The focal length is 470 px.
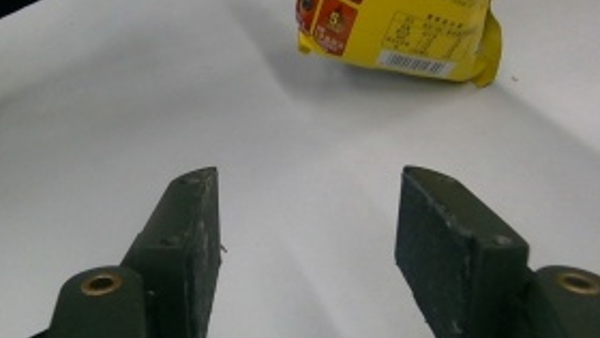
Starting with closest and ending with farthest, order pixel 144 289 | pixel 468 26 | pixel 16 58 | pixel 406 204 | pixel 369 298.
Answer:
pixel 144 289, pixel 406 204, pixel 369 298, pixel 468 26, pixel 16 58

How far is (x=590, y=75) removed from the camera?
0.228m

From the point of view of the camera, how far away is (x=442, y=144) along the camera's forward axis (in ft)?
0.708

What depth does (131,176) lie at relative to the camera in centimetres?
23.6

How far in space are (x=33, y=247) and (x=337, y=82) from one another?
0.578ft

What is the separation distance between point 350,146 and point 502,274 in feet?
0.502

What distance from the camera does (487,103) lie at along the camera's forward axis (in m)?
0.227

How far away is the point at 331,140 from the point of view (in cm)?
22.9

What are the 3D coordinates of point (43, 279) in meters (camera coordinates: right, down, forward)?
(-0.118, 0.051, 0.206)

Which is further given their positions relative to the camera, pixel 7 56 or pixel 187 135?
pixel 7 56

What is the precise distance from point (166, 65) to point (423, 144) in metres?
0.167

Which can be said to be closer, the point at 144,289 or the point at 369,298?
the point at 144,289

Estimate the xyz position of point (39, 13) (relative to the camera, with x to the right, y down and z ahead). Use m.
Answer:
(-0.207, -0.124, 0.360)

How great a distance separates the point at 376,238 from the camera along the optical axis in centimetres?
19.1

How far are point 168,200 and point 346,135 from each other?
14.8 centimetres

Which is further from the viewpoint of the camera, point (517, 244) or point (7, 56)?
point (7, 56)

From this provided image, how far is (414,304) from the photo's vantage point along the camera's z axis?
0.560 feet

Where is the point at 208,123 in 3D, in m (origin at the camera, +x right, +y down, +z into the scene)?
(-0.049, -0.025, 0.251)

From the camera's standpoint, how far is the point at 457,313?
0.257 ft

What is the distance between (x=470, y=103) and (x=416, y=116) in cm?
2.6

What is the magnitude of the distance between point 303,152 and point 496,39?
0.105m

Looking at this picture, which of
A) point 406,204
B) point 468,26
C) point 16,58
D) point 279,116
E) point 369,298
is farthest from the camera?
point 16,58

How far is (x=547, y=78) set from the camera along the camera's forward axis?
231 mm
